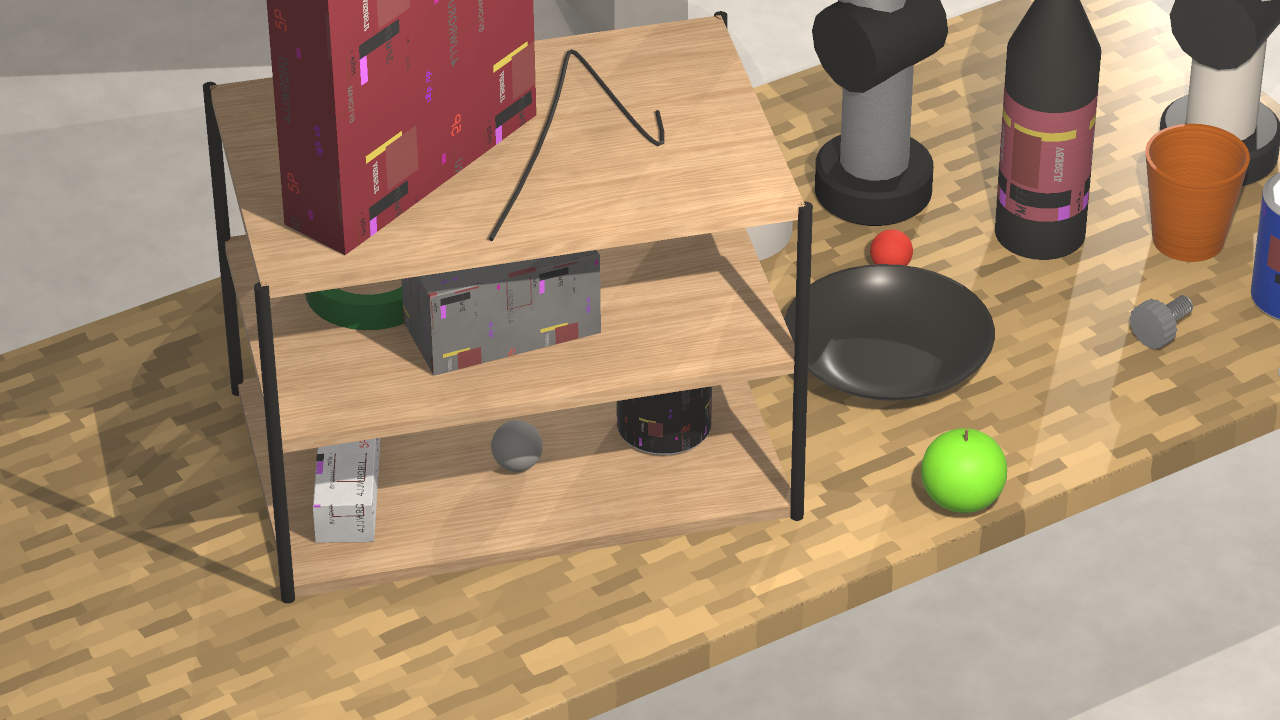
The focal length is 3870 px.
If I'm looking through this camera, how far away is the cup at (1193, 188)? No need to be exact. Around 3.1 m.
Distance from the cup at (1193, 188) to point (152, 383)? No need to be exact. I'd say 0.9 m.
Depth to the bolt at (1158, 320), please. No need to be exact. The camera is 3.1 m from the bolt at (1158, 320).
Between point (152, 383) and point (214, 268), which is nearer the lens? Point (152, 383) sits closer.
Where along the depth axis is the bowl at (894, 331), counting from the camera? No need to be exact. Roughly 3.1 m from the viewpoint.
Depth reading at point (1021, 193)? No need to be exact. Depth: 3.2 m.
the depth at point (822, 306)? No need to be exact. Roughly 3.1 m.
